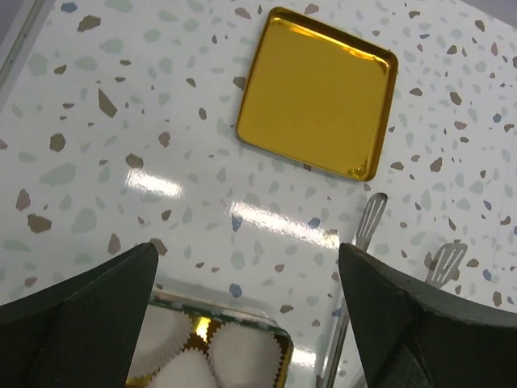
In the pointing direction, the distance still to close between the jaws and the gold lid near column 319, row 101 is 0.26 m.
Relative to my fingers, the gold lid near column 319, row 101 is on my right.
